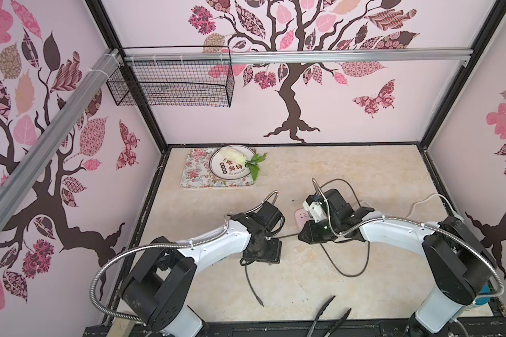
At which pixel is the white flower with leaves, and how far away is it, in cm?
(236, 154), 112.6 cm
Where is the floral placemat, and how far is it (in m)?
(196, 172), 1.133 m
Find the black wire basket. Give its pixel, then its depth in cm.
(171, 72), 94.9 cm
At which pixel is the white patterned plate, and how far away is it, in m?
(229, 162), 1.158 m
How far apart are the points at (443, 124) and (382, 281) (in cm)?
71.4
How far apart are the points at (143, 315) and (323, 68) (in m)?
0.913
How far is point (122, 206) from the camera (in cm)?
90.7
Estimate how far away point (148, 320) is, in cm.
43.2
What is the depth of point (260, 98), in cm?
109.6
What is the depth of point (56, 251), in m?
0.689
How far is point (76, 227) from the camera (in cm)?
74.9
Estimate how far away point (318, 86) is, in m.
1.070
